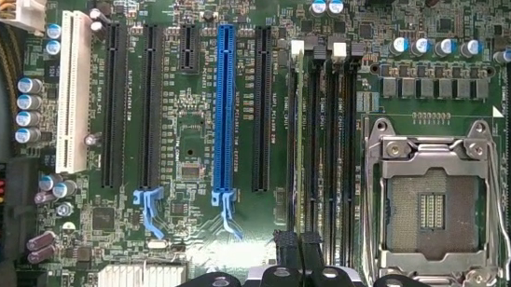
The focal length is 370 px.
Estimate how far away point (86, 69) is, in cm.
20.1
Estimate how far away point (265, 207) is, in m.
0.204
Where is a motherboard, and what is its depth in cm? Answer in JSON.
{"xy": [253, 100], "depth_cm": 20.6}
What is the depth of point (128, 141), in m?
0.204
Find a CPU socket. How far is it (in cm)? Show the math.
Location: (433, 204)
Edge pixels: (364, 209), (503, 213)
Size in pixels = √((503 − 364)² + (213 − 209)²) = 139 px
Real size ≈ 7.7 cm
Depth = focal length × real size ÷ size in pixels = 370 × 7.7 ÷ 139 = 20.5 cm
